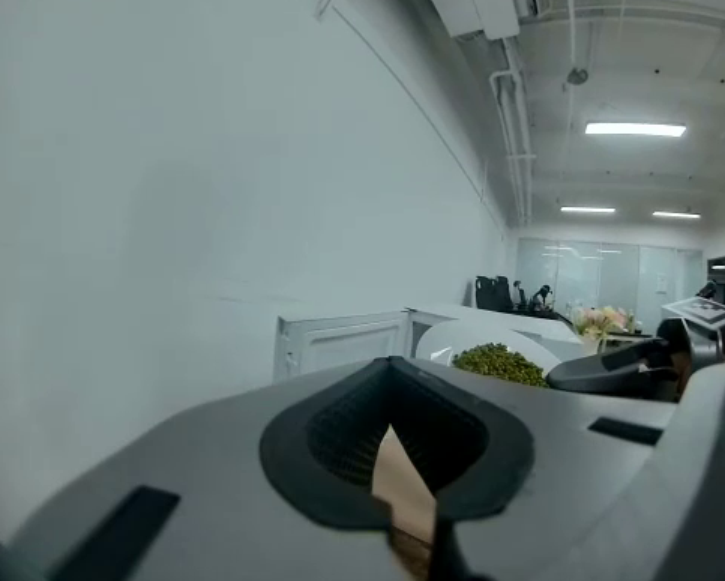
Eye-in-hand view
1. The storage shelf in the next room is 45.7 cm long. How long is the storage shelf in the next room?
45.7 cm
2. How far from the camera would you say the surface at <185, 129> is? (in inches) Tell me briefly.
14.8 inches.
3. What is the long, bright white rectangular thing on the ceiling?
It is a ceiling light.
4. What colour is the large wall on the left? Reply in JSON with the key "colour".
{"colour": "white"}
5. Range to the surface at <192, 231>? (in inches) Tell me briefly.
Roughly 18.3 inches.
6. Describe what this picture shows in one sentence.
A wide-angle view from a gripper shows a white-walled office-like room with ceiling lights, a clump of small green pieces on something white, flowers, and people in the background.
